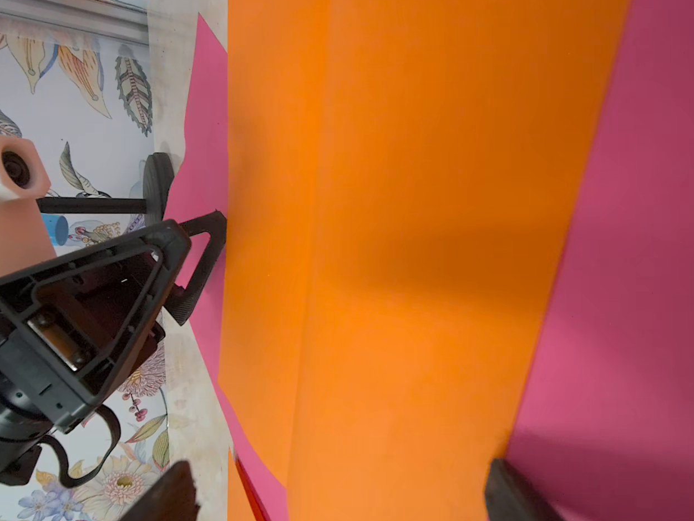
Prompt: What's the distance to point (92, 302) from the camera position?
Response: Approximately 0.187 meters.

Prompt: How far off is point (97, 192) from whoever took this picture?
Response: Approximately 0.496 meters.

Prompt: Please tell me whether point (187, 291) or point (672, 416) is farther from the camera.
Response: Point (187, 291).

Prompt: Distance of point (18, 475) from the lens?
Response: Approximately 0.210 meters.

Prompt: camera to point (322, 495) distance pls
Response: Approximately 0.164 meters.

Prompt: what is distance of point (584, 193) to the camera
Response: Approximately 0.073 meters.

